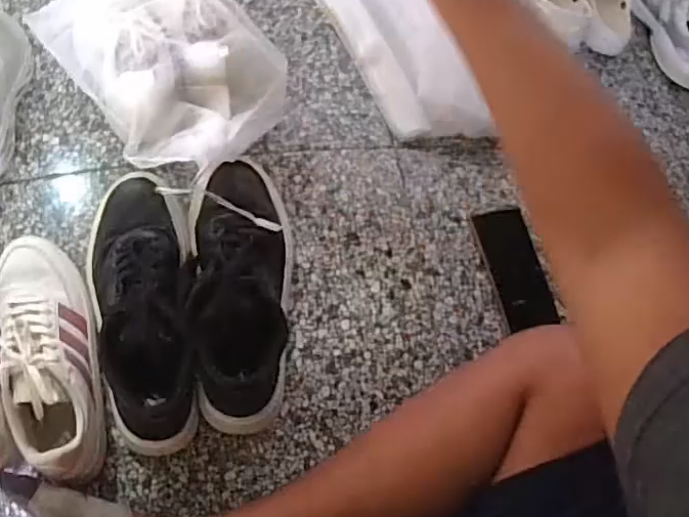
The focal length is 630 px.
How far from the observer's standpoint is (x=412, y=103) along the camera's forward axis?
0.79 metres

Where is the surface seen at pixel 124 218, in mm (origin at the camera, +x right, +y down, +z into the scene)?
(-224, -45, 620)

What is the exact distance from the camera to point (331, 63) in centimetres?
82.7

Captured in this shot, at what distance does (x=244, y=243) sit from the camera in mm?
621

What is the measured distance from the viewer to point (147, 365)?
55.2 centimetres

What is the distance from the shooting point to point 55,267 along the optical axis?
61.2 centimetres

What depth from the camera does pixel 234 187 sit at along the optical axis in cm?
66.4

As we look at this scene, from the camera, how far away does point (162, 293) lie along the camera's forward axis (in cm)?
56.8

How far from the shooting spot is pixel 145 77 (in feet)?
2.09

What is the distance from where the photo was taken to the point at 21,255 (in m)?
0.60
